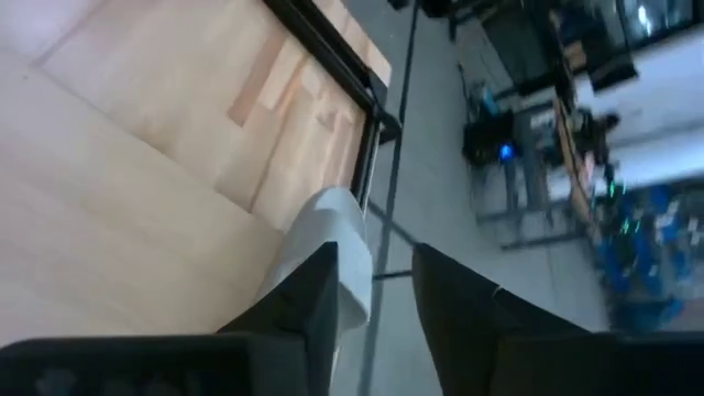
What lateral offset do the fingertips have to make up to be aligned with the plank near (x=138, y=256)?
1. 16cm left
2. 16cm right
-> 1.
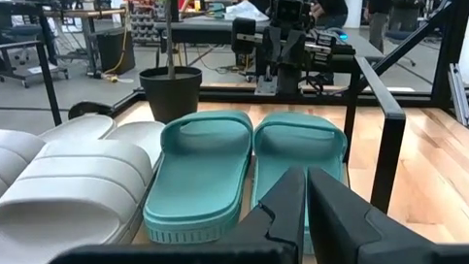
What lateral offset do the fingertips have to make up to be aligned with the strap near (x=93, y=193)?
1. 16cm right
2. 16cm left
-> 2.
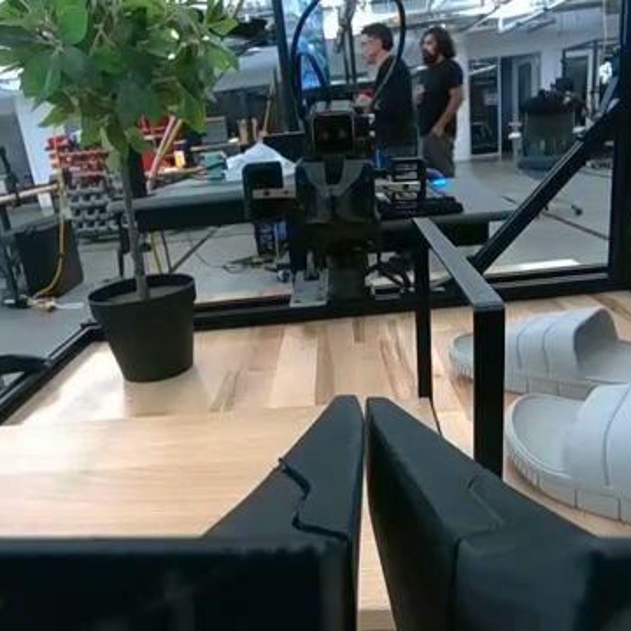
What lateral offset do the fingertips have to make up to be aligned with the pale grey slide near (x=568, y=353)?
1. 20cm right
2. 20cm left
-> 1.
